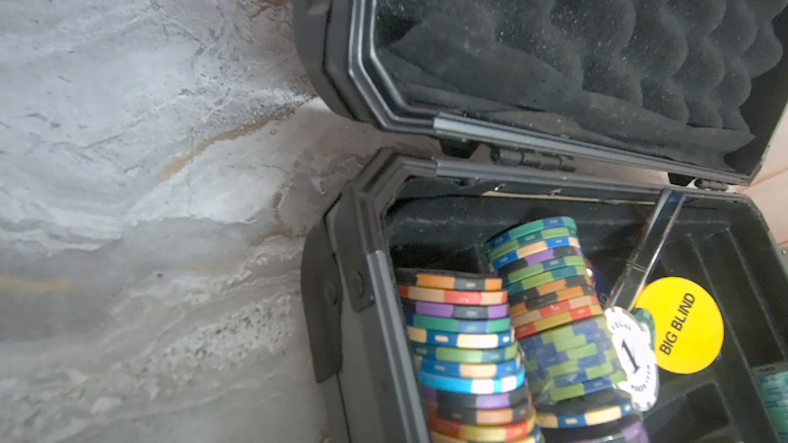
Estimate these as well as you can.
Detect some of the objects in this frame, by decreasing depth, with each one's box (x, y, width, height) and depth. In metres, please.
yellow big blind button: [634, 277, 90, 97]; 0.198 m
colorful poker chip: [536, 389, 99, 40]; 0.125 m
colorful poker chip: [395, 268, 107, 23]; 0.111 m
colorful poker chip: [399, 285, 108, 21]; 0.111 m
colorful poker chip: [402, 300, 106, 20]; 0.109 m
colorful poker chip: [406, 326, 107, 23]; 0.108 m
colorful poker chip: [416, 370, 109, 25]; 0.107 m
colorful poker chip: [418, 385, 111, 24]; 0.107 m
colorful poker chip: [409, 342, 110, 22]; 0.106 m
colorful poker chip: [429, 415, 106, 28]; 0.106 m
colorful poker chip: [415, 358, 109, 21]; 0.106 m
colorful poker chip: [423, 398, 110, 28]; 0.104 m

